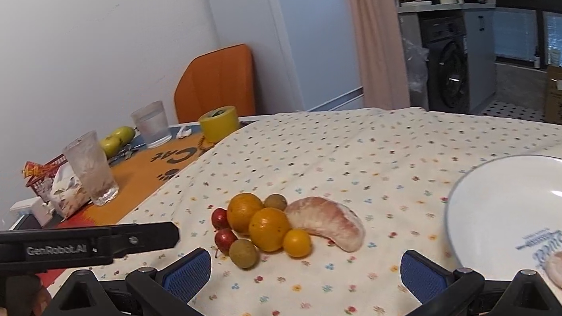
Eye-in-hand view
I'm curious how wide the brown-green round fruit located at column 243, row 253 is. Close to 29 mm.
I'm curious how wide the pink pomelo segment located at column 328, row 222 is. Close to 37 mm.
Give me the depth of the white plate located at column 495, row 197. I'd estimate 235 mm.
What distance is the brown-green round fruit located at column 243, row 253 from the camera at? Maybe 252 mm.
